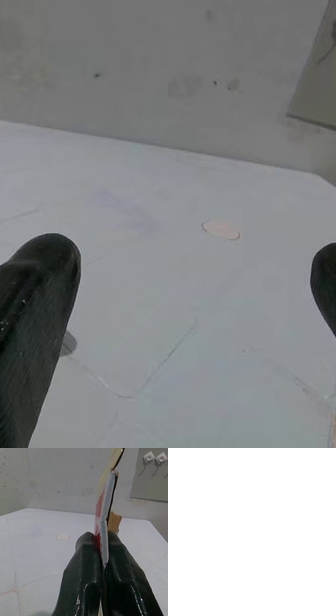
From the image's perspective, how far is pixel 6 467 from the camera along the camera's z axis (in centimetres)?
85.6

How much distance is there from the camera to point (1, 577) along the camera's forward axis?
0.285 meters

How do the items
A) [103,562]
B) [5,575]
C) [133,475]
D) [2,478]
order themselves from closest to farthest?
1. [103,562]
2. [5,575]
3. [133,475]
4. [2,478]

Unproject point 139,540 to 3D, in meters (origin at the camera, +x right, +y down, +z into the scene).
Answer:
(0.209, 0.031, 0.526)

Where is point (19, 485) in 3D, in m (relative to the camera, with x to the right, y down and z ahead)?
(-0.399, -0.290, 0.873)

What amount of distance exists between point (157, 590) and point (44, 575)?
0.233 meters

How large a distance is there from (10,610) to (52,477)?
775 millimetres

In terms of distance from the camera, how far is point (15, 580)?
0.280 m

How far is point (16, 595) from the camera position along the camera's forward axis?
0.245m

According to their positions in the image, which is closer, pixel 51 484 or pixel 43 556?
pixel 43 556

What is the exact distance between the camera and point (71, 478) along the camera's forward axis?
83.5 cm

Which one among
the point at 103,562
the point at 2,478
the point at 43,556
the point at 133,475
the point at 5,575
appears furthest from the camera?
the point at 2,478

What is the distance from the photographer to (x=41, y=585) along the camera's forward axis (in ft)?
0.890

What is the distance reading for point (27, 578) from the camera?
28.7cm

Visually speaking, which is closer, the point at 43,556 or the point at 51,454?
the point at 43,556

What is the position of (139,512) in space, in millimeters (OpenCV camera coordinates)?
(322, -112, 808)

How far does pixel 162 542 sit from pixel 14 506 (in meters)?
0.866

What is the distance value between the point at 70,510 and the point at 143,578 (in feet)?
2.760

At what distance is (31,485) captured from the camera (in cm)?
86.7

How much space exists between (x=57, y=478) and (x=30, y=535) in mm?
491

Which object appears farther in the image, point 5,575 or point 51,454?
point 51,454

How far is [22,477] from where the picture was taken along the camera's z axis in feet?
2.823

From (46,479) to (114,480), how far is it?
87.2 cm
